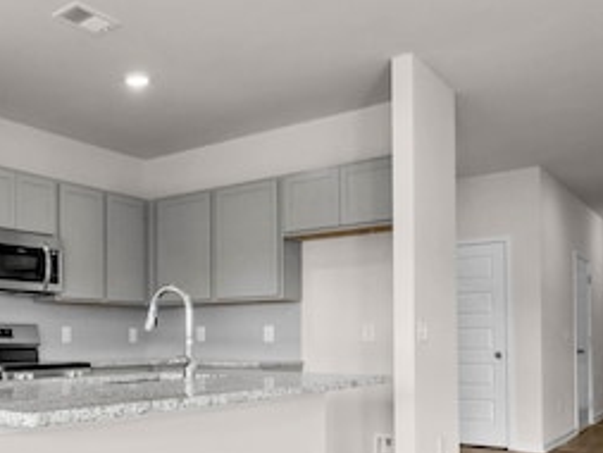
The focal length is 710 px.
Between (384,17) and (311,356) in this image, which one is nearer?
(384,17)

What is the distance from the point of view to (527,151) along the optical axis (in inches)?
265

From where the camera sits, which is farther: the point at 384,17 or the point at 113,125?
the point at 113,125

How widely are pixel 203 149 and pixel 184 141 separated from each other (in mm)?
231

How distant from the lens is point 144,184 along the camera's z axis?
6.37m

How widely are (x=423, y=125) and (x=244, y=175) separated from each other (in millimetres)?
1733

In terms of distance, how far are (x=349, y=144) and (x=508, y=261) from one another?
261 centimetres

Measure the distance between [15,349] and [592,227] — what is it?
24.4ft

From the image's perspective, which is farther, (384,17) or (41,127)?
(41,127)

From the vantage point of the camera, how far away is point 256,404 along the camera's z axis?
2.82 meters

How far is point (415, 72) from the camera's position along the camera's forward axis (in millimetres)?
4512

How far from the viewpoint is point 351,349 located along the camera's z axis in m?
5.36

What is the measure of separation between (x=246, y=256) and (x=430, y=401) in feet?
5.83

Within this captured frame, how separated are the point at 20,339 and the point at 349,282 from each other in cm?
248

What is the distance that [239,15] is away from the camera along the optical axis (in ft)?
12.3

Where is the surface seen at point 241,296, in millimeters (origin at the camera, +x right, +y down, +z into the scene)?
(-472, 544, 5463)

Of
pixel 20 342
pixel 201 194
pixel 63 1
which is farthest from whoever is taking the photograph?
pixel 201 194

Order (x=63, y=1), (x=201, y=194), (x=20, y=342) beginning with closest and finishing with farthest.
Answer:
(x=63, y=1) < (x=20, y=342) < (x=201, y=194)

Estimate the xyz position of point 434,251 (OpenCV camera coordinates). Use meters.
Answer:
(0.79, 0.18, 4.72)

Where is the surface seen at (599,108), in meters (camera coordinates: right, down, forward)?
(1.99, -0.77, 5.68)

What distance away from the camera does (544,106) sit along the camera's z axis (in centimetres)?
553

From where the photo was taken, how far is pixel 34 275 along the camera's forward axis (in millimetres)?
4686

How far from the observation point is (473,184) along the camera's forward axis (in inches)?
303
